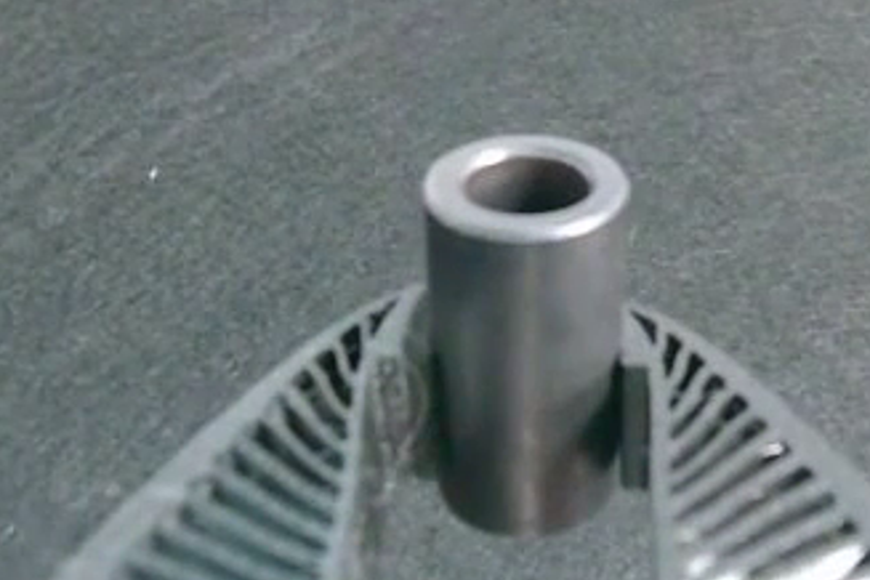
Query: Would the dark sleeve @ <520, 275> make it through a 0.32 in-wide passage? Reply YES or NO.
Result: NO
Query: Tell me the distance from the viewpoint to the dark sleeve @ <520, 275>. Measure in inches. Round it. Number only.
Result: 4
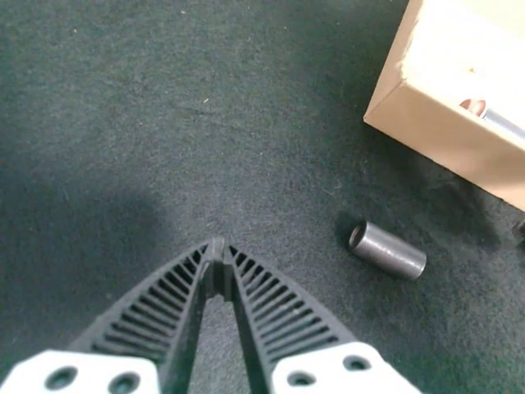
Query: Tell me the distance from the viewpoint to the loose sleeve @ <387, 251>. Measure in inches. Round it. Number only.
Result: 6
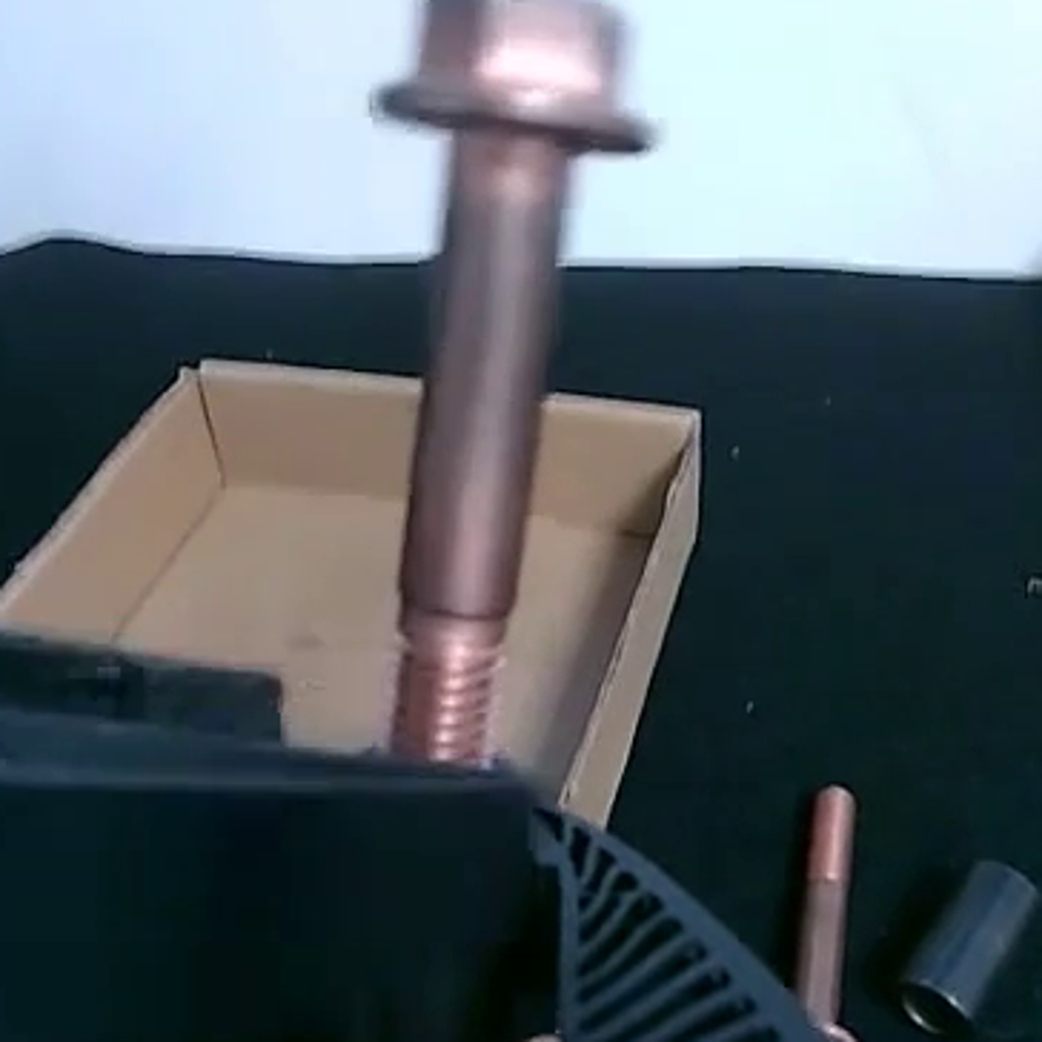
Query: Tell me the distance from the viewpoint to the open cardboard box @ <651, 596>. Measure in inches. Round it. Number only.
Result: 13
